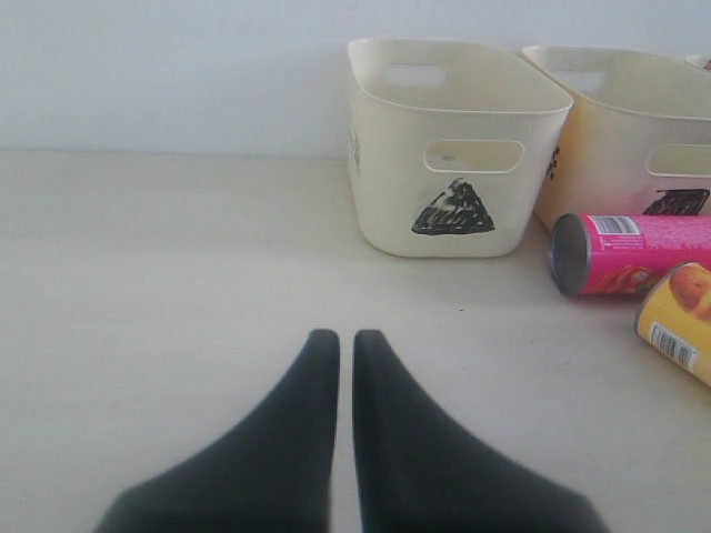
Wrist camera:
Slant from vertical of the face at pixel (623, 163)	7°
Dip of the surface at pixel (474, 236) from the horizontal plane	85°
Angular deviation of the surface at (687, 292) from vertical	38°
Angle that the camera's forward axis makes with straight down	56°
